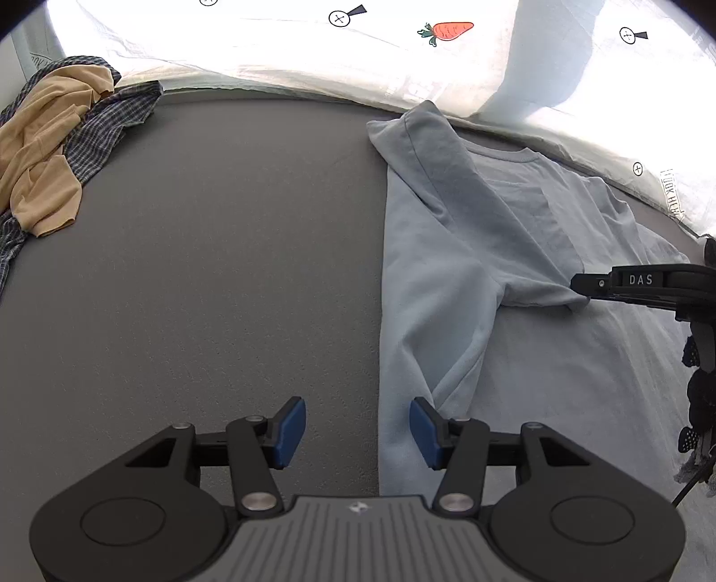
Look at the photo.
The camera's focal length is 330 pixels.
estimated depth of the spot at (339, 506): 6 cm.
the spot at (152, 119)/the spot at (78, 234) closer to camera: The spot at (78, 234).
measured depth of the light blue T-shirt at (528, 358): 22 cm.
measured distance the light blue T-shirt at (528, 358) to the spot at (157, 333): 26 cm.
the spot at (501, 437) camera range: 9 cm.
